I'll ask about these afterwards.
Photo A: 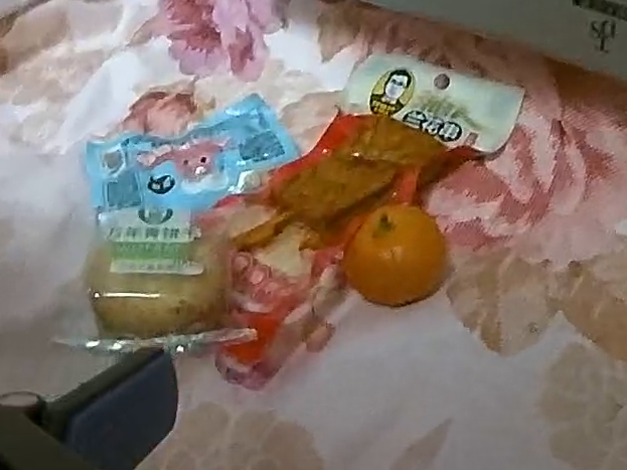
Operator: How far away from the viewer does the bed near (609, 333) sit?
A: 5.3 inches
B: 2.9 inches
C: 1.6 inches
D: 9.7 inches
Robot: D
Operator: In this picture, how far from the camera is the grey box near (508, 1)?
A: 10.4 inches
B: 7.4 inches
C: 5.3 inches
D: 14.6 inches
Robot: A
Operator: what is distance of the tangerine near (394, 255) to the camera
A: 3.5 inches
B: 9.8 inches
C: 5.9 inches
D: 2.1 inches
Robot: B
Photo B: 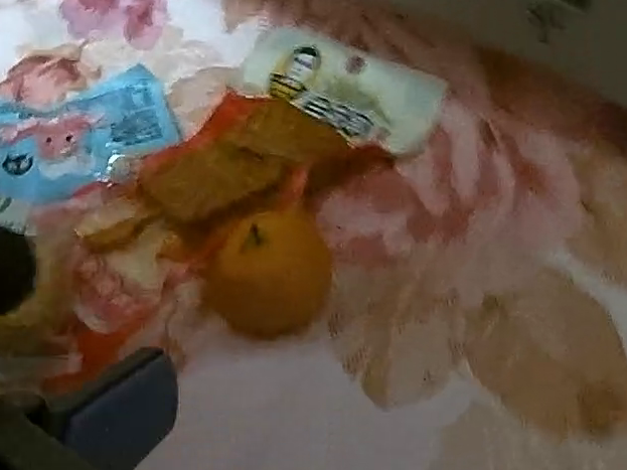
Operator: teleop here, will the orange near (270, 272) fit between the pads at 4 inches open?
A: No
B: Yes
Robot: B
